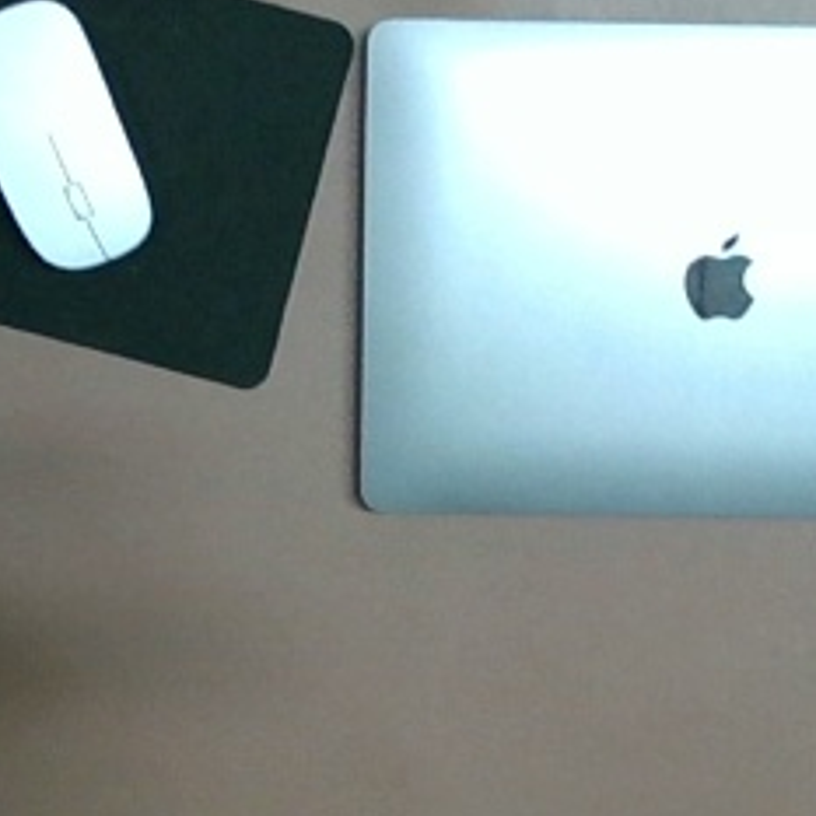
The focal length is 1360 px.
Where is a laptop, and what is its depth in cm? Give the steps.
Position in the image: (691, 267)
Edge pixels: (714, 512), (724, 25)
Span in the image = sqrt((724 - 714)^2 + (512 - 25)^2) = 487 px
Physical span ≈ 20.9 cm
Distance from the camera = focal length * physical span / span in the image = 1360 * 20.9 / 487 = 58.4 cm
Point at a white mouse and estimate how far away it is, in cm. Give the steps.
Position in the image: (36, 99)
Edge pixels: (3, 12), (103, 262)
Span in the image = sqrt((103 - 3)^2 + (262 - 12)^2) = 269 px
Physical span ≈ 11.2 cm
Distance from the camera = focal length * physical span / span in the image = 1360 * 11.2 / 269 = 56.6 cm
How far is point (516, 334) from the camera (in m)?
0.588
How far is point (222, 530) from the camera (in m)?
0.609
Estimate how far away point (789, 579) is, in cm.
60.9
